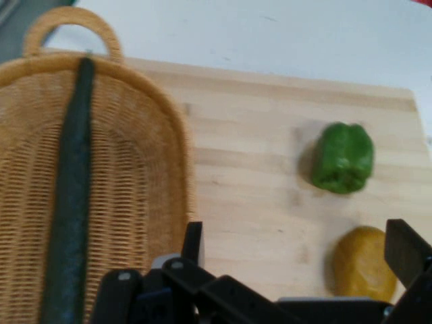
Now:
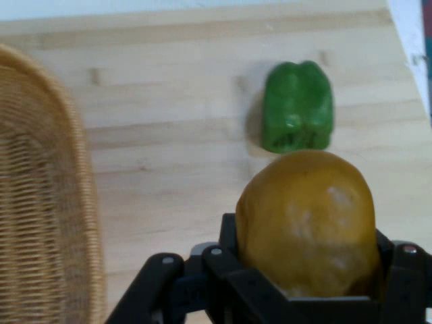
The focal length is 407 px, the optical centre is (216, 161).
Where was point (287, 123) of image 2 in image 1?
[338, 164]
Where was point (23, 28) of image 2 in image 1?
[136, 62]
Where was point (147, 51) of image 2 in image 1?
[227, 96]
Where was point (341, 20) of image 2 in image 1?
[376, 99]
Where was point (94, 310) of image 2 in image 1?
hidden
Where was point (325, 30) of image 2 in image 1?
[364, 104]
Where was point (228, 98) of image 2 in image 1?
[286, 141]
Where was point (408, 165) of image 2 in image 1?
[422, 215]
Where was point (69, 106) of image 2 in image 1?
[185, 122]
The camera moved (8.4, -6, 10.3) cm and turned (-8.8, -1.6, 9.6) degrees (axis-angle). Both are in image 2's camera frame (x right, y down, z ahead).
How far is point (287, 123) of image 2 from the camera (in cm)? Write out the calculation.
Match in image 1: (338, 164)
Lens distortion: small
Without the rotation = (338, 164) rotated by (8.8, 1.6, -9.6) degrees = (346, 79)
Disparity in x = 346 - 287 = 59 px
Pixels from centre = 346 - 216 = 130 px
Depth = (focal length × move right - pixels from centre × move ahead) / disparity = (407 × 8.4 - 130 × 10.3) / 59 = (3418.8 - 1339) / 59 = 2079.8 / 59 = 35.3 cm
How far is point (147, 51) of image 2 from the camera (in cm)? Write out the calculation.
Match in image 1: (227, 96)
Lens distortion: small
Without the rotation = (227, 96) rotated by (8.8, 1.6, -9.6) degrees = (222, 28)
Disparity in x = 222 - 147 = 75 px
Pixels from centre = 222 - 216 = 6 px
Depth = (focal length × move right - pixels from centre × move ahead) / disparity = (407 × 8.4 - 6 × 10.3) / 75 = (3418.8 - 61.8) / 75 = 3357 / 75 = 44.8 cm
